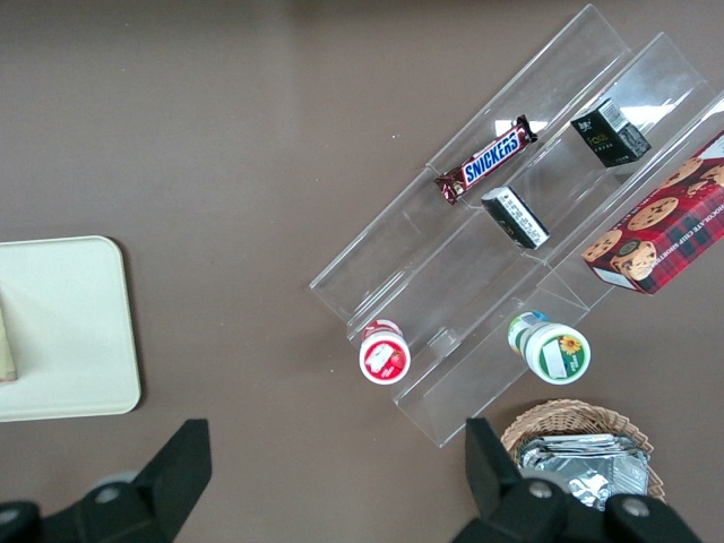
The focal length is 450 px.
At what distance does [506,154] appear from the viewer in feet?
1.711

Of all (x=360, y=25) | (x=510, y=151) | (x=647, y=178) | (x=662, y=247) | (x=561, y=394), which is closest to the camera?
(x=662, y=247)

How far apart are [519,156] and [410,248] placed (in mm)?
184

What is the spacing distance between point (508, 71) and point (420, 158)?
0.160 m

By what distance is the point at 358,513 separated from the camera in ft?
2.164

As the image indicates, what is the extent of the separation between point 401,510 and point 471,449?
23.93 inches

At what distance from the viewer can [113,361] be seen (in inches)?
25.27

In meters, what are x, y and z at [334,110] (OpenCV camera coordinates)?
(-0.046, -0.212, 0.602)

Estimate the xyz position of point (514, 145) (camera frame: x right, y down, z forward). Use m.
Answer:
(0.167, -0.142, 0.519)

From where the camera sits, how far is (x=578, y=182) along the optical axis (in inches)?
23.70

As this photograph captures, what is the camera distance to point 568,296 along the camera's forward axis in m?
0.517

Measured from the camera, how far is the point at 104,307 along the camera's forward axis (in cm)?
63.3

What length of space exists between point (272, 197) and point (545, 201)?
1.218 ft

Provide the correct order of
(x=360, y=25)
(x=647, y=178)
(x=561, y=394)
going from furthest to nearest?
(x=561, y=394) → (x=360, y=25) → (x=647, y=178)

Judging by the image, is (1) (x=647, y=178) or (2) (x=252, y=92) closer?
(1) (x=647, y=178)

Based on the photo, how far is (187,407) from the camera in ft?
2.127

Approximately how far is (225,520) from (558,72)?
2.557 feet

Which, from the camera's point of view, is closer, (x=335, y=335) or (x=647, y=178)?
(x=647, y=178)

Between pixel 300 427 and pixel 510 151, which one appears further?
pixel 300 427

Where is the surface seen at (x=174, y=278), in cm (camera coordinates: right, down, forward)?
(-27.2, 1.5, 63.1)

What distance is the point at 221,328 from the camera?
63.7cm

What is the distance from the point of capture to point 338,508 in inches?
25.94

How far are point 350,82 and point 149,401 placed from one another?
529mm
